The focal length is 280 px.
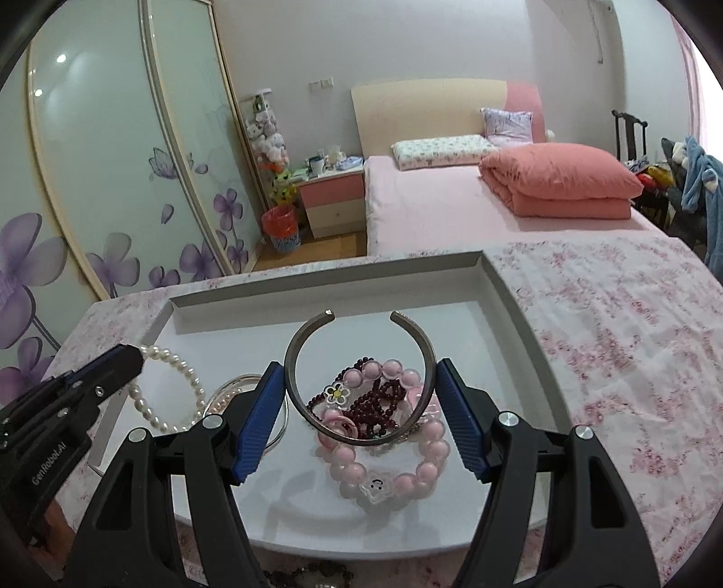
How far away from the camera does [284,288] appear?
25.0 cm

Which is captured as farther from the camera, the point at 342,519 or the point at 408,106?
the point at 408,106

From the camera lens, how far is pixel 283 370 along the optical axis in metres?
0.113

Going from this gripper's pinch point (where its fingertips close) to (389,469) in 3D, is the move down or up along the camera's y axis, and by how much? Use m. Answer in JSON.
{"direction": "down", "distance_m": 0.061}

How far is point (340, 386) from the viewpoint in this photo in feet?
0.555

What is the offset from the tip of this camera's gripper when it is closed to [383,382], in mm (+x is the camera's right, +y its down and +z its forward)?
(13, 19, 38)

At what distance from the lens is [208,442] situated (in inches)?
2.43

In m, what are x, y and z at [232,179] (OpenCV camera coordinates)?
(-0.890, -0.794, 1.679)

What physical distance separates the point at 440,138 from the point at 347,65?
865 mm

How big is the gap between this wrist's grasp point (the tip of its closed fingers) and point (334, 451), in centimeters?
5.6

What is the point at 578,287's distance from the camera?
0.206 meters

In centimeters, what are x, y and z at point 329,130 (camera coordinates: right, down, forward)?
(-23.3, -120.4, 181.0)

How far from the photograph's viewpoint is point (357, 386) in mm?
168

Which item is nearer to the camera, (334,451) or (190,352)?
(334,451)

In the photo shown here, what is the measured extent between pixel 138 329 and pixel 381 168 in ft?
5.274

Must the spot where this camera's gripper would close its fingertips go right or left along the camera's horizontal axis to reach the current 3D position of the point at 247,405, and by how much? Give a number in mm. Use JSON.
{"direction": "left", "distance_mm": 40}

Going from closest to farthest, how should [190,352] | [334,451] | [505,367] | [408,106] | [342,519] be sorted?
[342,519]
[334,451]
[505,367]
[190,352]
[408,106]

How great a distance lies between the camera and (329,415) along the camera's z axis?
0.151 meters

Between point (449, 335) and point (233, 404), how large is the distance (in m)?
0.161

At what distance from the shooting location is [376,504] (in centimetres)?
11.8

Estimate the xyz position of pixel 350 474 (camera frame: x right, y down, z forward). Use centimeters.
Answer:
(-0.6, 9.9, 12.9)

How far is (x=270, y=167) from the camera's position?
71.43 inches

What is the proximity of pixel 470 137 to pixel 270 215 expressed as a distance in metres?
1.553

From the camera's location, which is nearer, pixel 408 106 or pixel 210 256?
pixel 210 256

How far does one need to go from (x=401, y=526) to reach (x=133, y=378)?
16.8cm

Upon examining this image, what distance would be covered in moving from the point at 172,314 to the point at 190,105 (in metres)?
1.640

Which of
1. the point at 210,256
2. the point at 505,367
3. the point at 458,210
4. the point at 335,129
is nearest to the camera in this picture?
the point at 505,367
